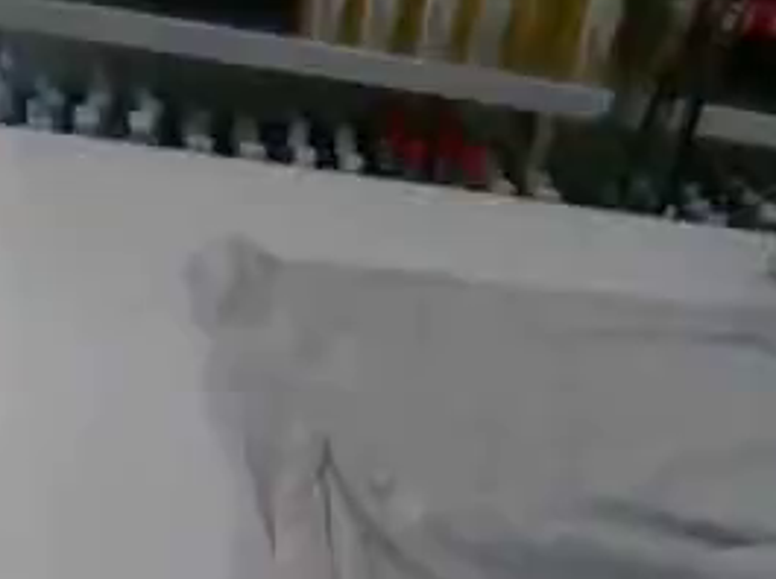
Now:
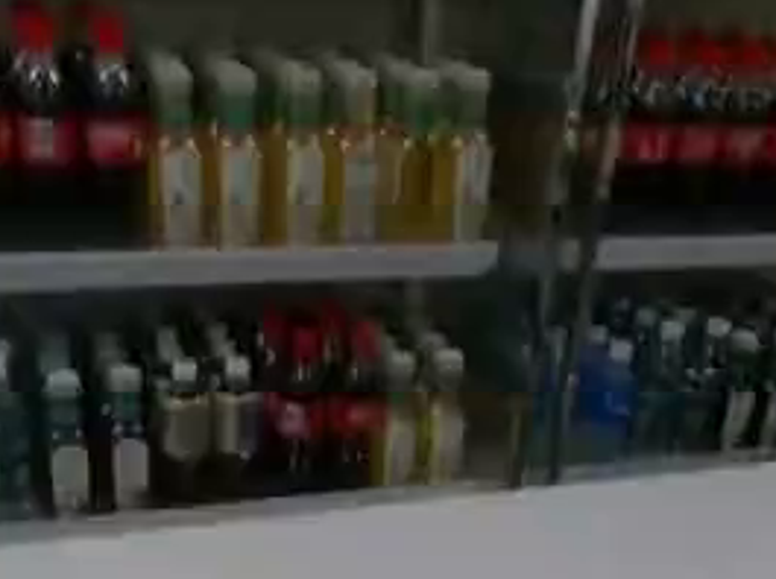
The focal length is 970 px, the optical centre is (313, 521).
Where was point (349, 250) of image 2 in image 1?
[476, 71]
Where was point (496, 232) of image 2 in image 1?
[613, 80]
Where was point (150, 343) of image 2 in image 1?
[283, 131]
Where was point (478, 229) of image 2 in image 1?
[598, 74]
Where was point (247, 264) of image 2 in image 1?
[380, 66]
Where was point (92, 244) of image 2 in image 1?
[245, 22]
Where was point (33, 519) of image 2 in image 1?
hidden
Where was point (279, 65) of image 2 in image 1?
out of view
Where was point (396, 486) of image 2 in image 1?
hidden
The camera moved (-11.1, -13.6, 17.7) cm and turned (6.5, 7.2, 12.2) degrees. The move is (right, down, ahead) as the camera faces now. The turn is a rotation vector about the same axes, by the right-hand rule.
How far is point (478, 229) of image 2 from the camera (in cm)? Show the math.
In image 1: (598, 74)
Lens distortion: small
Without the rotation = (598, 74) rotated by (-6.5, -7.2, -12.2) degrees = (379, 175)
Disparity in x = 379 - 478 = -99 px
Pixels from centre = 379 - 313 = 66 px
Depth = (focal length × move right - pixels from centre × move ahead) / disparity = (970 × (-11.1) - 66 × 17.7) / (-99) = (-10767 - 1168.2) / (-99) = -11935.2 / (-99) = 120.6 cm
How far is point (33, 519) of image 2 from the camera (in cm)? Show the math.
In image 1: hidden, so can't triangulate
Depth ≈ 120.0 cm
